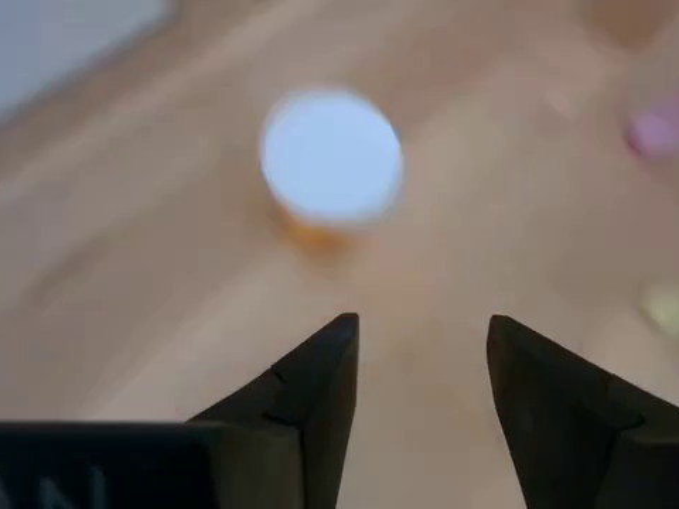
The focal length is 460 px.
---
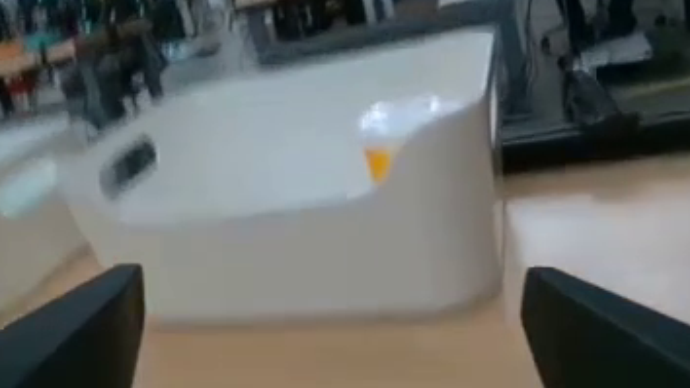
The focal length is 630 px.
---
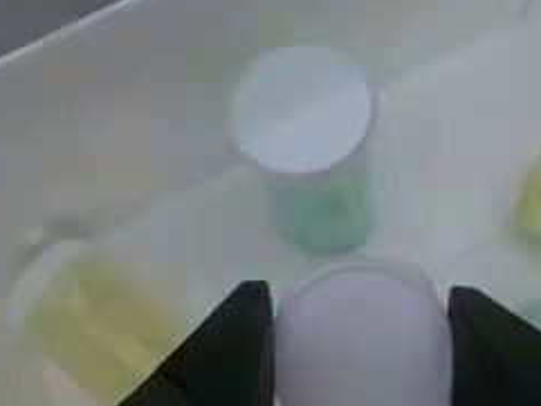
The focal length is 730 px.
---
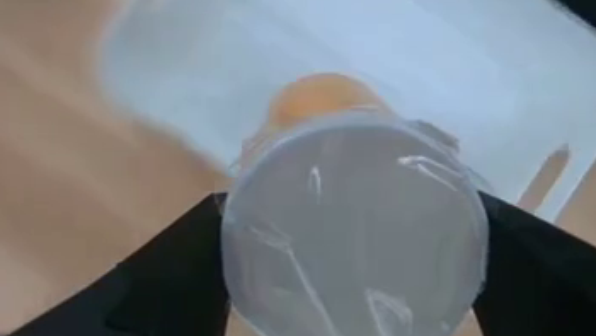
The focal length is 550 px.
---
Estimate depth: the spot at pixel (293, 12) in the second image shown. 312.3 cm
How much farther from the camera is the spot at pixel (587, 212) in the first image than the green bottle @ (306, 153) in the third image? 10.2 cm
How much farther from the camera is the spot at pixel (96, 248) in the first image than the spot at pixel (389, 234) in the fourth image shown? 10.8 cm
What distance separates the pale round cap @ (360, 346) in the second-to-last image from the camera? 10.0 cm
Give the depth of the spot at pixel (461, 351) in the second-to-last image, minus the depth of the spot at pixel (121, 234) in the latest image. -20.3 cm
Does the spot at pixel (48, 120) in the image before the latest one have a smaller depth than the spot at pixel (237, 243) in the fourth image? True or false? false
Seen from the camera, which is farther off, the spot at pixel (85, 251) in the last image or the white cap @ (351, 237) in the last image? the spot at pixel (85, 251) in the last image
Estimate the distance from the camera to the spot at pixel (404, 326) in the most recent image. 9.5 cm
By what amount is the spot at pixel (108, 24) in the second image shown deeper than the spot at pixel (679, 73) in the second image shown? 62.9 cm
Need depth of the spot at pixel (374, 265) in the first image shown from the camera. 21.2 cm
